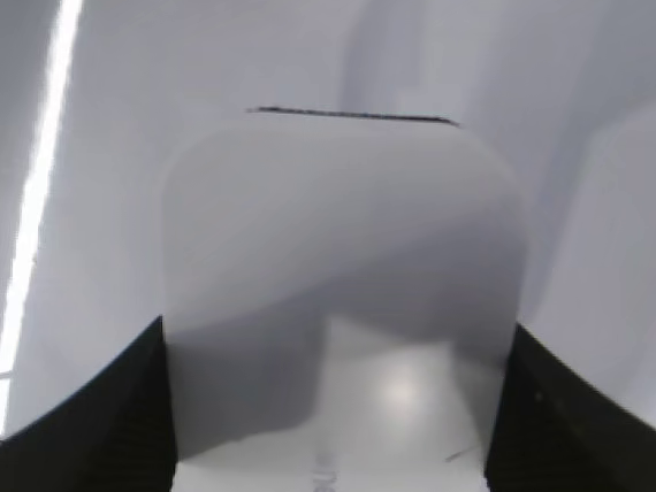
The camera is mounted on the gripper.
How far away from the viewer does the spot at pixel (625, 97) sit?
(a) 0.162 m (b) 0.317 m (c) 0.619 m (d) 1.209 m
a
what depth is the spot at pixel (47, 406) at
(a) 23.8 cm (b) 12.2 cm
a
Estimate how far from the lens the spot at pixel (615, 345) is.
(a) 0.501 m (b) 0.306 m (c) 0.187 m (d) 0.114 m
c
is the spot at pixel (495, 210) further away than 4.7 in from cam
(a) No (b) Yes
a
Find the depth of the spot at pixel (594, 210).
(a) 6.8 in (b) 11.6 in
a
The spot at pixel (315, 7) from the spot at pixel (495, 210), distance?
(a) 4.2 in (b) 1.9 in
a
